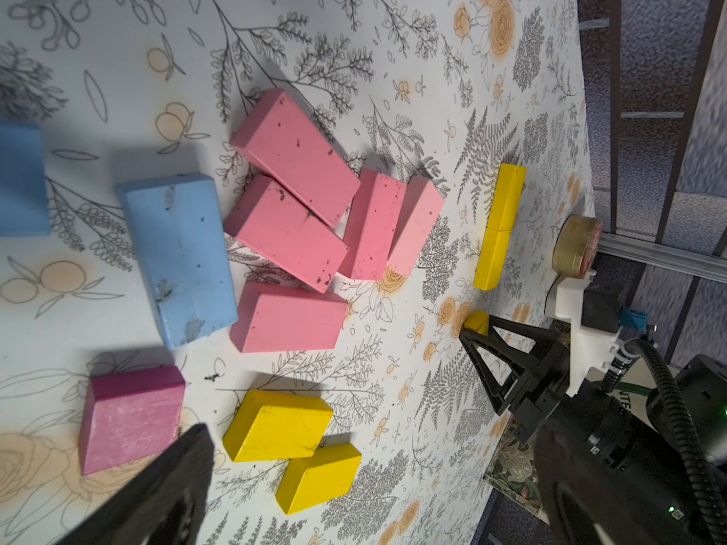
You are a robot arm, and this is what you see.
[request] If the camera pans right, does the small yellow block at pixel column 512, row 173 leave the frame later or earlier than whatever is at the centre right now? Answer in JSON.
[reply] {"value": "later"}
[request] If the small yellow block at pixel column 512, row 173 tows the light blue block at pixel column 170, row 206 behind it, which way is the pair heading in the image, left or right? Answer in JSON.
[reply] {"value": "right"}
[request] Towing the small yellow block at pixel column 512, row 173 and the light blue block at pixel column 170, row 206 away from the lens together, is the small yellow block at pixel column 512, row 173 the trailing one? Answer in JSON.
[reply] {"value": "no"}
[request] A time-of-flight sensor at the camera times light round trips. Which gives the longer round trip: the light blue block at pixel column 170, row 206 or the small yellow block at pixel column 512, row 173? Answer in JSON.
[reply] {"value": "the small yellow block"}
